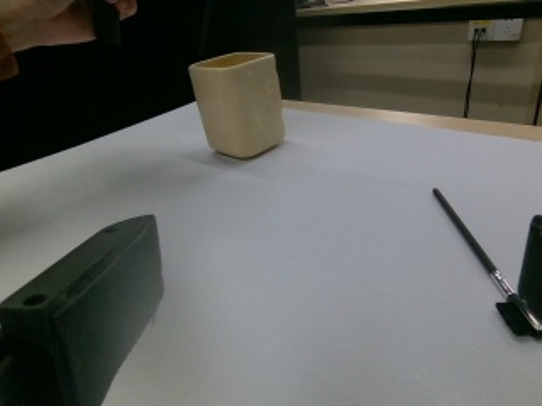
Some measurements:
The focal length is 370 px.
Prompt: Tell me if the cream square cup at pixel (236, 80) would slide into a 130 mm opening without touching the sides.
[A] No [B] Yes
Response: B

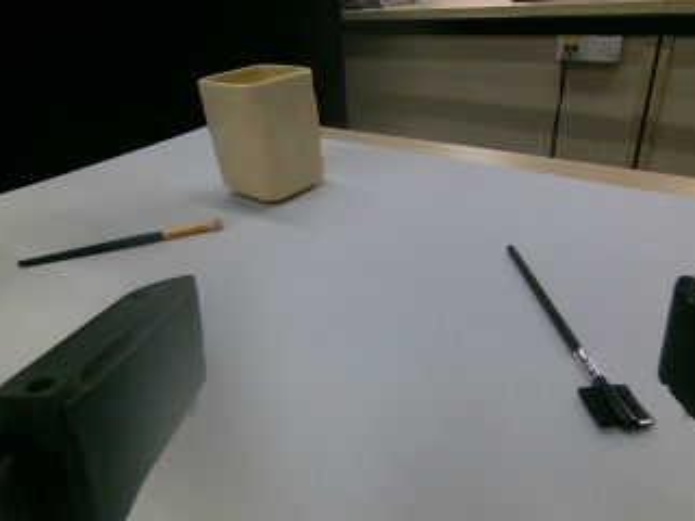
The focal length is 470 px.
Prompt: Tell me if the cup at pixel (259, 96) would slide into a 200 mm opening without touching the sides.
[A] No [B] Yes
Response: B

